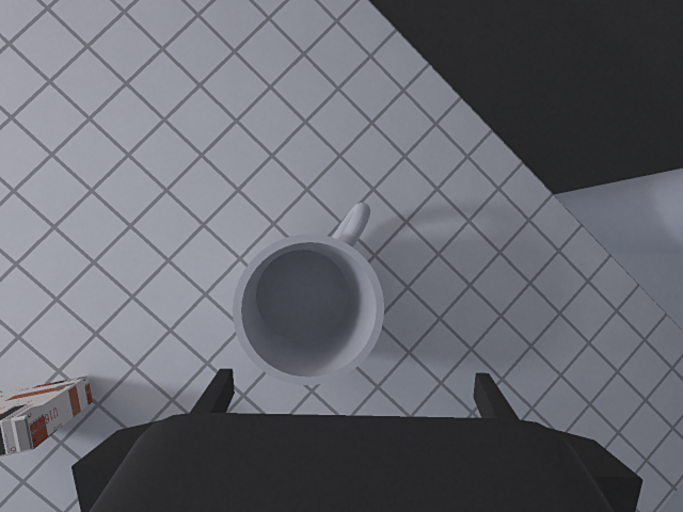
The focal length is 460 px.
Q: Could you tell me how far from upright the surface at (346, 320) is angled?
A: 5 degrees.
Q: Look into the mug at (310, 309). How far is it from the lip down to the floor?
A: 8.1 cm.
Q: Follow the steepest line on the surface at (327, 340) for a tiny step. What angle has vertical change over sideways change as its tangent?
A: 86 degrees.
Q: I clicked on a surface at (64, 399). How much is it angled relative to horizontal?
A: 90 degrees.
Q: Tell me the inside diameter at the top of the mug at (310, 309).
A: 7.6 cm.
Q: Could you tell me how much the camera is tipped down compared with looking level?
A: 82 degrees.
